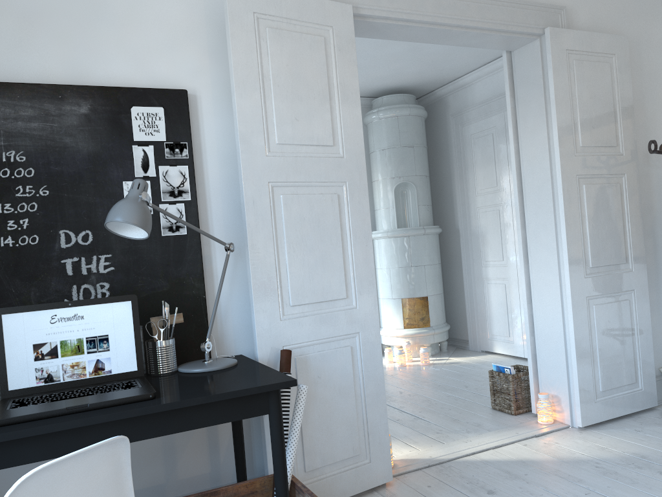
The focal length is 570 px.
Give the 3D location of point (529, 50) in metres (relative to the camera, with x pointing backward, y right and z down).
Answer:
(-3.47, 1.20, -1.26)

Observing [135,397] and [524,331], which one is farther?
[524,331]

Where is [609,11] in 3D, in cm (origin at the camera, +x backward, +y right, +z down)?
(-365, 177, -157)

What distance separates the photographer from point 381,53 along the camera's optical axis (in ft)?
16.0

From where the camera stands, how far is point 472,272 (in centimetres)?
595

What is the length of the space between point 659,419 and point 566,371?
2.05 feet

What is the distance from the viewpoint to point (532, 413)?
3740mm

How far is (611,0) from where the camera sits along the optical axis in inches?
144

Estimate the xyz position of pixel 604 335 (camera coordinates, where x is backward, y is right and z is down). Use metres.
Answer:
(-3.43, 1.63, 0.46)

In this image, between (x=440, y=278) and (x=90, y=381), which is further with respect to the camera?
(x=440, y=278)

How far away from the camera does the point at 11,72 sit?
2231 millimetres

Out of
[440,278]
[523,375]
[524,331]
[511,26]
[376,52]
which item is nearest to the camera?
[511,26]

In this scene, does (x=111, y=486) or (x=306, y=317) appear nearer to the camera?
(x=111, y=486)

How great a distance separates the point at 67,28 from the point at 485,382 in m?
3.84

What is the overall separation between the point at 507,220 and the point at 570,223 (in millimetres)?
2113

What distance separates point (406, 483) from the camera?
2819mm

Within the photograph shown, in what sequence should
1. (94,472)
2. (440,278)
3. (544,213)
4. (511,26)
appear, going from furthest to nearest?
(440,278) > (544,213) > (511,26) > (94,472)

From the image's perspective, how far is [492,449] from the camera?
3.18 meters

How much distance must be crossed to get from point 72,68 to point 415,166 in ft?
13.4

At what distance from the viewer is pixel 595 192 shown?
135 inches

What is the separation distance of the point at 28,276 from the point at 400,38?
88.7 inches

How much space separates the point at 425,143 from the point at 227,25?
12.9ft

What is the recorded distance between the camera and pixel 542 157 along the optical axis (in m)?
3.44
